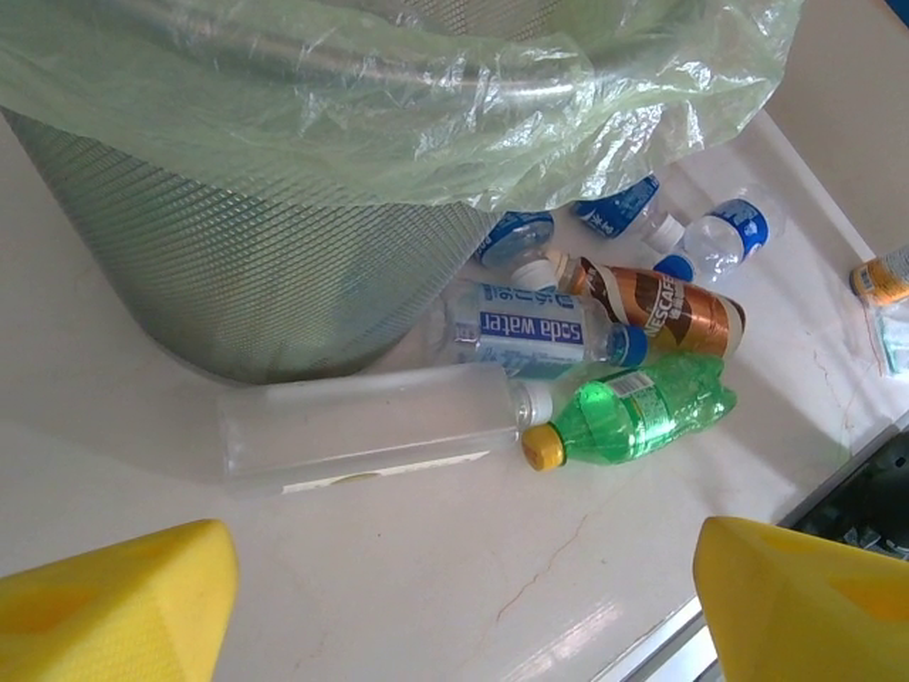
If a robot mixed up left and right and fetched what it thought was the left one of the long bottle at x=369, y=434 and the bottles at x=533, y=337 in this image, which would it bring, the long bottle at x=369, y=434 or the bottles at x=533, y=337? Format: JSON
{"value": "the bottles"}
When the bottles at x=533, y=337 is spotted after the long bottle at x=369, y=434 during a straight side-to-side glance across the photo, toward which side, right or left, is the glance moving? Format: JSON
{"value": "right"}
